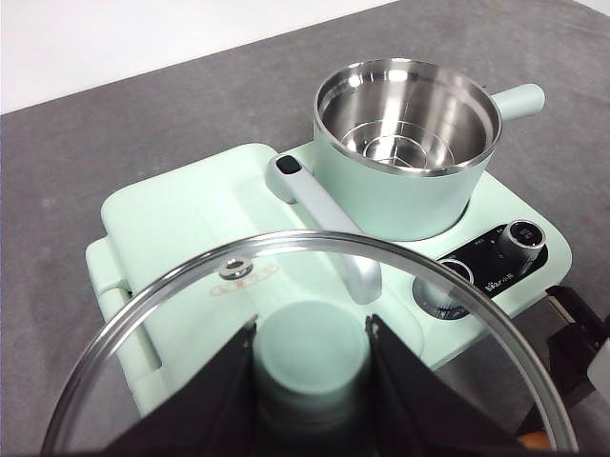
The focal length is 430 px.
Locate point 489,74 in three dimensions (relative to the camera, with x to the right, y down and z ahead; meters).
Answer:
(0.269, -0.235, 0.660)

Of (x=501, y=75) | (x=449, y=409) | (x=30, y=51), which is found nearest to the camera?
(x=449, y=409)

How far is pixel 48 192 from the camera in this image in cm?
49.0

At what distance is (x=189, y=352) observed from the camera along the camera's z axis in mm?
284

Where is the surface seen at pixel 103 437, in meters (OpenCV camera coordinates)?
(-0.159, 0.159, 0.331)

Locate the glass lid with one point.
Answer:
(192, 315)

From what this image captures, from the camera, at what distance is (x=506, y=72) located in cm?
66.5

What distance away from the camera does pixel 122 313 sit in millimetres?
154

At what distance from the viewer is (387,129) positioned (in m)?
0.429

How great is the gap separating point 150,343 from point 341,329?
23.9cm

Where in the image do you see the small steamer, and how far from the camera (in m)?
(410, 182), 0.327 m

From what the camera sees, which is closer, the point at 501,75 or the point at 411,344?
the point at 411,344

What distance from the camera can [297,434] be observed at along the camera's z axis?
0.319ft

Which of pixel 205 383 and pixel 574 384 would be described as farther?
pixel 574 384

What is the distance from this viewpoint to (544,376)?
0.137 m

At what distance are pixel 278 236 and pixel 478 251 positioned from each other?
0.253 meters

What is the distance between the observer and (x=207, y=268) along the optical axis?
0.562ft

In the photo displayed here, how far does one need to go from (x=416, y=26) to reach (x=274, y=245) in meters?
0.703

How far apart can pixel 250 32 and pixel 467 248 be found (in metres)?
0.518
